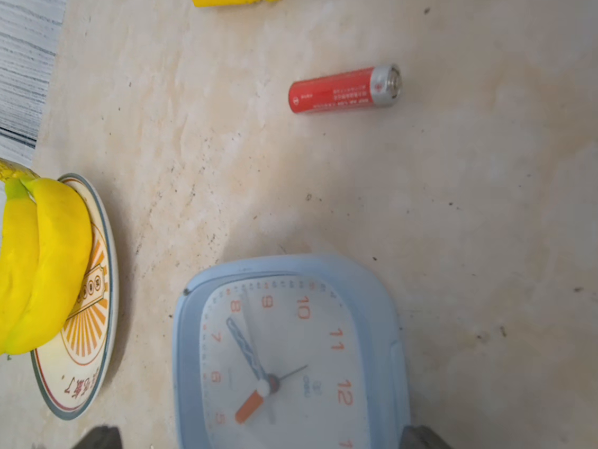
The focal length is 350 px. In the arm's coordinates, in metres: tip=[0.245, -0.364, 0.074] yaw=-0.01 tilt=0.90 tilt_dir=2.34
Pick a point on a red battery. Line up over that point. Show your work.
Red battery: at (369, 87)
Spot straight below the gripper: (352, 385)
Gap right in the image ≈ 0.018 m
Gap up in the image ≈ 0.104 m
Image right, in the arm's axes = (cos(yaw), sin(yaw)) = (cos(-0.01), sin(-0.01)) = (1.000, -0.010)
Image up, in the arm's axes = (-sin(yaw), cos(yaw)) = (0.010, 1.000)
Move = gap right × image right + gap up × image up = 0.018 × (1.000, -0.010) + 0.104 × (0.010, 1.000) = (0.019, 0.104) m
New position = tip + move = (0.245, -0.364) + (0.019, 0.104) = (0.264, -0.260) m
Distance to move = √(0.019² + 0.104²) = 0.106 m
Lined up to begin with (within 0.02 m)? 0.106 ≥ 0.02, so no
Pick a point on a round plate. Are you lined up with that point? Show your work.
Round plate: at (72, 358)
Spot straight below the gripper: (352, 385)
Gap right in the image ≈ -0.254 m
Gap up in the image ≈ -0.023 m (measured parallel to the ground, though from here the point appears above the landing spot)
Image right, in the arm's axes = (cos(yaw), sin(yaw)) = (cos(-0.01), sin(-0.01)) = (1.000, -0.010)
Image up, in the arm's axes = (-sin(yaw), cos(yaw)) = (0.010, 1.000)
Move = gap right × image right + gap up × image up = -0.254 × (1.000, -0.010) + (-0.023) × (0.010, 1.000) = (-0.254, -0.020) m
New position = tip + move = (0.245, -0.364) + (-0.254, -0.020) = (-0.009, -0.384) m
Distance to move = √((-0.254)² + (-0.020)²) = 0.255 m
Lined up (within 0.02 m)? 0.255 ≥ 0.02, so no
